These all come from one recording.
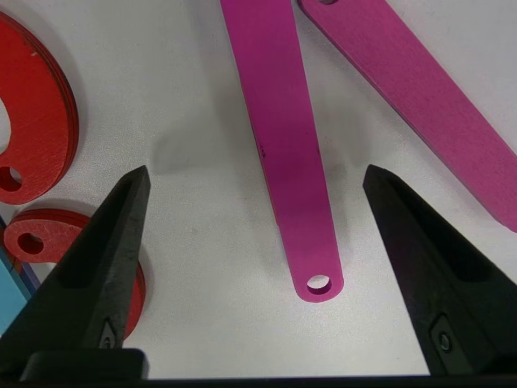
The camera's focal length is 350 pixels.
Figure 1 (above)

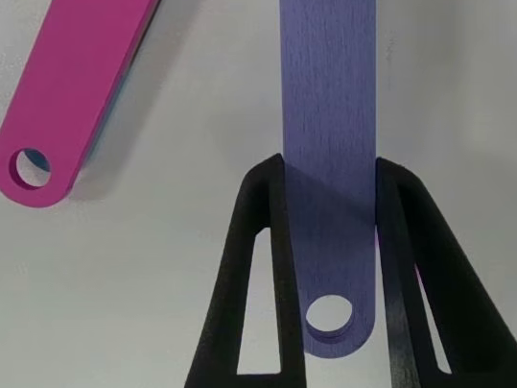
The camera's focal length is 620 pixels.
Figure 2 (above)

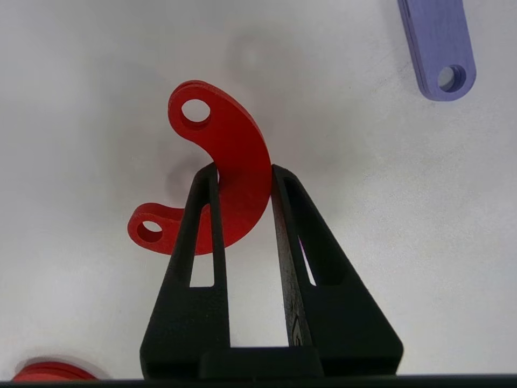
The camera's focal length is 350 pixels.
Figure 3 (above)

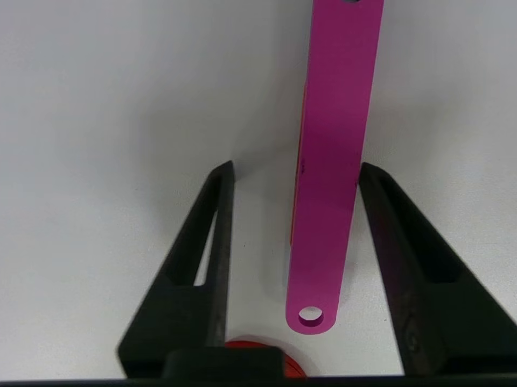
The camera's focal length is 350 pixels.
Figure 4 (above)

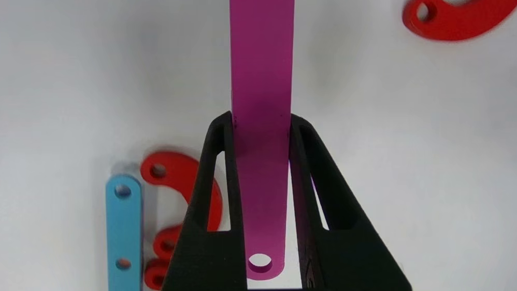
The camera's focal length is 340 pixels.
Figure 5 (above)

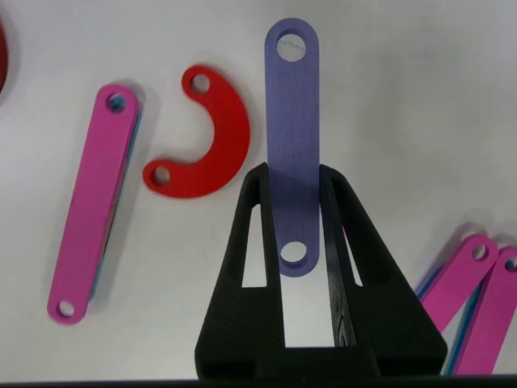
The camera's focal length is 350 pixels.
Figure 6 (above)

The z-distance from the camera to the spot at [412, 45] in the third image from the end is 11 centimetres.
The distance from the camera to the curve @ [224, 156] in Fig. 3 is 12 centimetres.
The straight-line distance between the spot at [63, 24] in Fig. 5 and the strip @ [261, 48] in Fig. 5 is 12 centimetres.
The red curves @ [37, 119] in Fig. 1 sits 11 centimetres from the camera.
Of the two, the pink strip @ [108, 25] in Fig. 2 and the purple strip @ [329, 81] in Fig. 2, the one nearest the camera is the purple strip.
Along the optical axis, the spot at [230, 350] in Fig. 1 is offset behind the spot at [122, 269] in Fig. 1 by 8 centimetres.
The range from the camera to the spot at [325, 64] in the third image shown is 14 centimetres.
